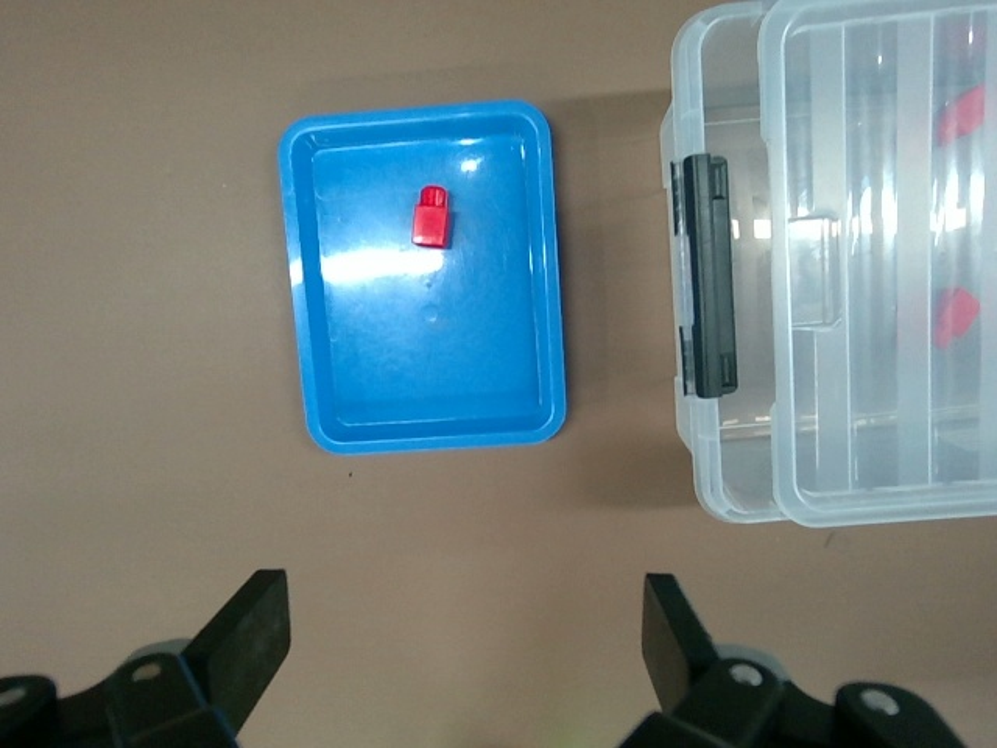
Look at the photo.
If this image were split down the middle into two tiles, which tile would lack the black latch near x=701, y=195, right or left?

left

Which side edge of the image is the black latch not close to, left or right?

left

